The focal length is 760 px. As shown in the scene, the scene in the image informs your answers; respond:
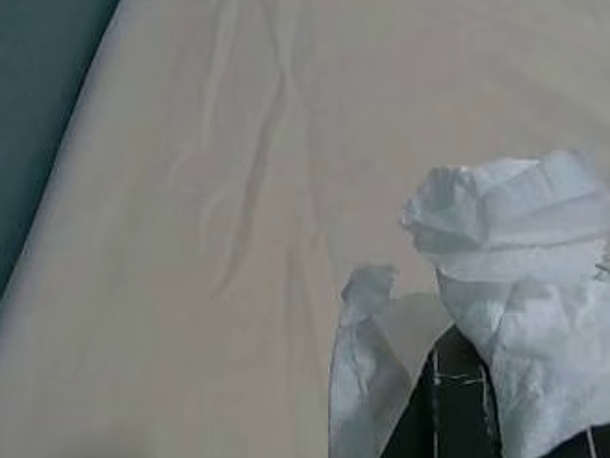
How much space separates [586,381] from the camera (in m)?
0.08

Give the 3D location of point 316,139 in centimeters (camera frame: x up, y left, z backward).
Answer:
(5.6, -0.8, -48.4)

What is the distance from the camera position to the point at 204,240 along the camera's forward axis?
0.42 meters

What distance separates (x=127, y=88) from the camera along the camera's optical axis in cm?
50.8

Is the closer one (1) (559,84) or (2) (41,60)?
(2) (41,60)

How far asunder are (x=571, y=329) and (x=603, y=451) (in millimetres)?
15

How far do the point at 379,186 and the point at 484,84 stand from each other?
0.13 metres

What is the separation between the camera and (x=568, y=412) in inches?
2.95

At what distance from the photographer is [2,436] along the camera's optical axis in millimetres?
342

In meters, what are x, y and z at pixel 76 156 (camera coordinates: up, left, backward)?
(0.042, 0.130, -0.462)

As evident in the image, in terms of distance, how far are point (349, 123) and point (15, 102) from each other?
0.20 metres

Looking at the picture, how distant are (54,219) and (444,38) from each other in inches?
12.08

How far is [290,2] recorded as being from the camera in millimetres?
593

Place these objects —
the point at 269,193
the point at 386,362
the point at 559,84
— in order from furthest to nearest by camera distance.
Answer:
the point at 559,84, the point at 269,193, the point at 386,362

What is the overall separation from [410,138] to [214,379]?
21.2cm

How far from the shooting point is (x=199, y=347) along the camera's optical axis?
37.2 cm

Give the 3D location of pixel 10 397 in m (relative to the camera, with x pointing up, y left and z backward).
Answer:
(-0.075, 0.129, -0.355)

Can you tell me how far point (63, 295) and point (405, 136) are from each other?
0.743ft

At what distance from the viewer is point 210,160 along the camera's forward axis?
0.47 meters

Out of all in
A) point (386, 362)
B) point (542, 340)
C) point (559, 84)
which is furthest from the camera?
point (559, 84)

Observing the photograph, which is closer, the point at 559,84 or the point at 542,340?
the point at 542,340

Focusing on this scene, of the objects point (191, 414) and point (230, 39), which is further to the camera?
point (230, 39)

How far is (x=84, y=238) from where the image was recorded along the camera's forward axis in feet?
1.37
